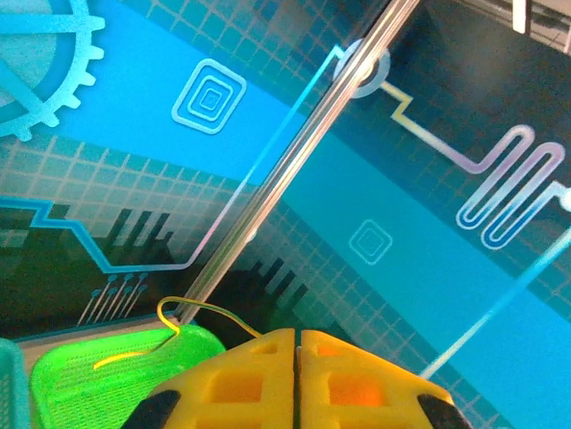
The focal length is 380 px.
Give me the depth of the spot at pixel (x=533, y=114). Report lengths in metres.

0.616

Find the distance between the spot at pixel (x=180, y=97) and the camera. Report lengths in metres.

0.582

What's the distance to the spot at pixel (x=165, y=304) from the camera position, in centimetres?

96.4

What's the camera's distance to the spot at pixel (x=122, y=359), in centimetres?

70.1

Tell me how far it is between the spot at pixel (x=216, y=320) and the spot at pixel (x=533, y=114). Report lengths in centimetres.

82.4

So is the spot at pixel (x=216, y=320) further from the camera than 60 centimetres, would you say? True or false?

True

